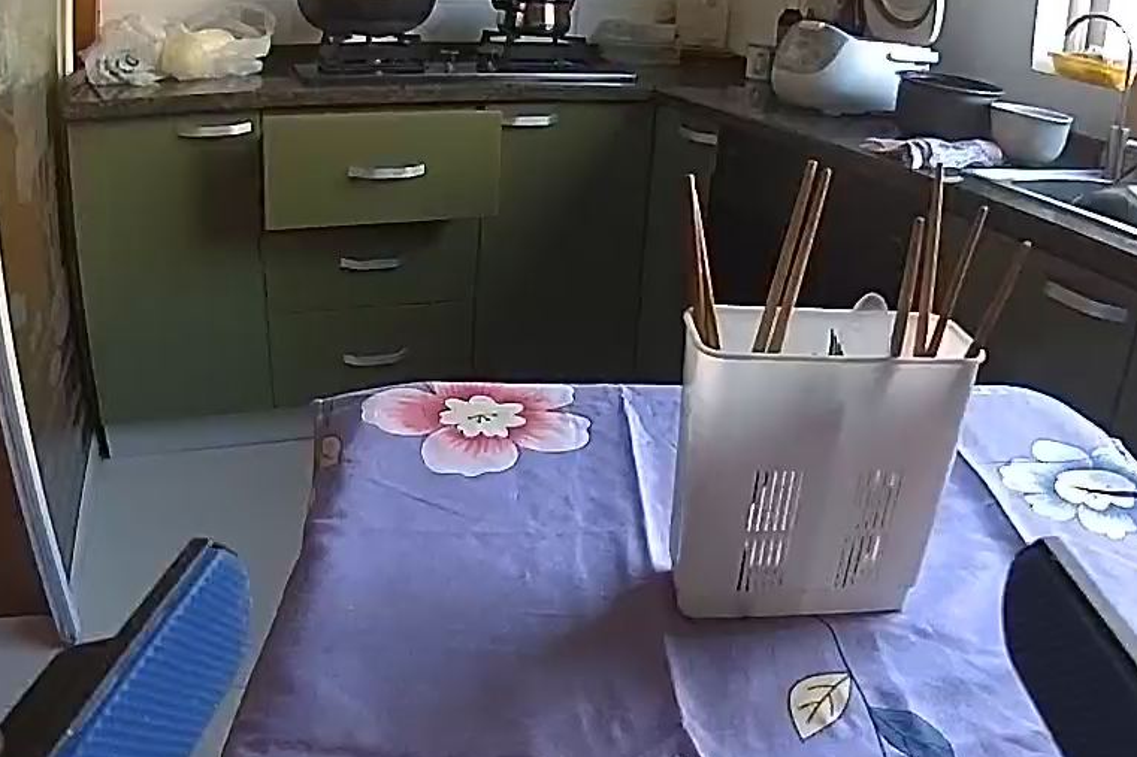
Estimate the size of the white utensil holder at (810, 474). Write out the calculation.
Actual size ≈ 16.2 cm
Edge pixels: (817, 612), (835, 311)
Apparent size = √((835 - 817)² + (612 - 311)²) = 302 px
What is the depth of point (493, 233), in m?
1.975
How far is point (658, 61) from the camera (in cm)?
245.0
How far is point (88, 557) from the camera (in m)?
1.477
